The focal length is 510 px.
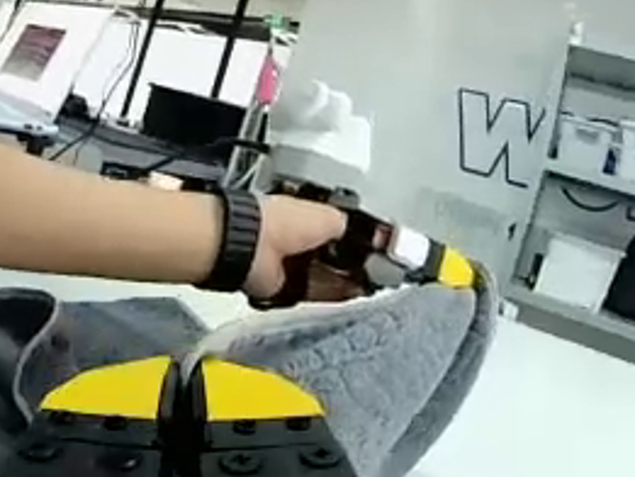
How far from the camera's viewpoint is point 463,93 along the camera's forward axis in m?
2.814

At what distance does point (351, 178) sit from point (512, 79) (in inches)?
107.27

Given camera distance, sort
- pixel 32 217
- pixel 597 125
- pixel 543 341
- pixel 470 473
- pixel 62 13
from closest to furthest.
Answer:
pixel 32 217, pixel 470 473, pixel 62 13, pixel 543 341, pixel 597 125

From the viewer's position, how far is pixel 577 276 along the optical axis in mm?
2207

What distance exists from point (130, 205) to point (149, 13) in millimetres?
4926

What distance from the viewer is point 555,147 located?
2.264 m

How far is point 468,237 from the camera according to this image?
7.377ft

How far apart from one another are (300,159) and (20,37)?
83.9 cm

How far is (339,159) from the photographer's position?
0.341 metres

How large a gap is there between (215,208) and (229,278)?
0.141ft

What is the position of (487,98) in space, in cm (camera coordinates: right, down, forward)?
(100.4, -72.8, 275.8)

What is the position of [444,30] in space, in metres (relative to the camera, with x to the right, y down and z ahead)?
(0.810, -1.171, 2.838)

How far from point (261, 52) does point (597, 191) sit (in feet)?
9.247

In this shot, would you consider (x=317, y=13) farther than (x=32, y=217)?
Yes

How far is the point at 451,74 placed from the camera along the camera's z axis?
2838mm

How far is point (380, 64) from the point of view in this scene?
112.62 inches

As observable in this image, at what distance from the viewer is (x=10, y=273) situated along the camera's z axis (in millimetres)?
469

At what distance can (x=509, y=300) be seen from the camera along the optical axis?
2.200 m

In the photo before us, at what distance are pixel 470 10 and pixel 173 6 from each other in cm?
295.8

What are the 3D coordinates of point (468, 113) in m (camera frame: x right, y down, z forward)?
(0.889, -0.661, 2.810)

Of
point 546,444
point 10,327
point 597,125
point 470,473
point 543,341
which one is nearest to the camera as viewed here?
point 10,327

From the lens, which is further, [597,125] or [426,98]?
[426,98]

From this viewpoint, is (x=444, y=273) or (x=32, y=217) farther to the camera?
(x=444, y=273)
